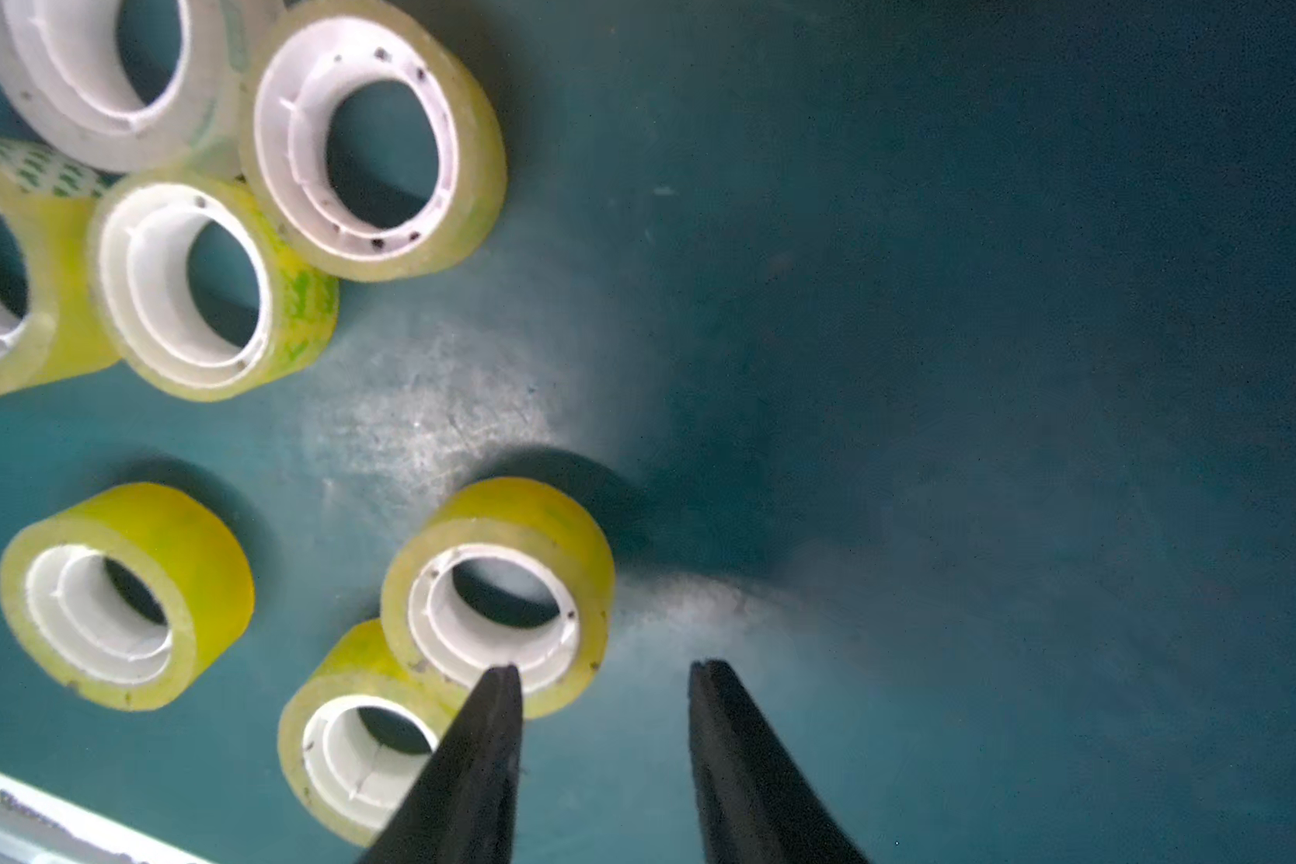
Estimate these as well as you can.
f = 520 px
width of the tape roll near (130, 658)? A rough figure will do.
Best guess: 2 inches.

I need to know which is nearer the camera, the yellowish roll near (513, 522) or the tape roll near (130, 658).
The yellowish roll, I think.

